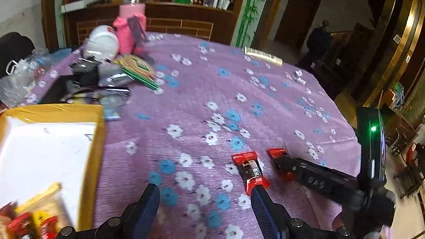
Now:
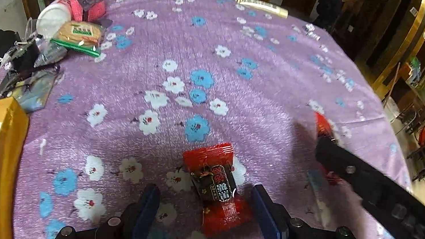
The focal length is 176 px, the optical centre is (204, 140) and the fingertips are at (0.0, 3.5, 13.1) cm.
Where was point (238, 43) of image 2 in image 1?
[250, 91]
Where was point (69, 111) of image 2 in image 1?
[151, 126]
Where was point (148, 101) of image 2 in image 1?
[210, 126]
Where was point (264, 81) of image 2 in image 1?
[268, 118]
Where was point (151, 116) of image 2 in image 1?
[213, 135]
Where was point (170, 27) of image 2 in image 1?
[204, 74]
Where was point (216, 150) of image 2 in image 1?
[250, 154]
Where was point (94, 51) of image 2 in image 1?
[154, 85]
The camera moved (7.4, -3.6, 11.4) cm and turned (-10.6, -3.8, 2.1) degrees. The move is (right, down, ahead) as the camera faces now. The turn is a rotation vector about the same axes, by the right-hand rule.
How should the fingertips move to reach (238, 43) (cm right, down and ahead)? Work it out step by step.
In image 1: (250, 91)
Lens distortion: significant, but it mostly cancels in the depth
Corrected for the turn = (250, 91) rotated by (10.6, 3.8, -2.1) degrees = (264, 50)
Parallax in x = 264 − 238 = 26 px
Pixels from centre = 264 − 204 = 60 px
Depth = (focal length × move right − pixels from centre × move ahead) ÷ parallax = (176 × 7.4 − 60 × 11.4) ÷ 26 = (1302.4 − 684) ÷ 26 = 618.4 ÷ 26 = 23.8 cm
Right of the camera ≈ 5.2 cm
Down from the camera ≈ -15.1 cm
From the fingertips = (right, down, depth) − fingertips = (5.2, -15.1, 23.8) − (0.0, 3.5, 13.1) = (5.2, -18.6, 10.7) cm
If I closed now, would that point be between the fingertips? no
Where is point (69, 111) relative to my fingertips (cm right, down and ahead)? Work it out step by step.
In image 1: (151, 126)
Lens distortion: too large to triangulate
Depth ≈ 14.2 cm
Right of the camera ≈ -14.1 cm
Down from the camera ≈ -3.0 cm
From the fingertips = (right, down, depth) − fingertips = (-14.1, -3.0, 14.2) − (0.0, 3.5, 13.1) = (-14.1, -6.5, 1.1) cm
If I closed now, would that point be between the fingertips? no
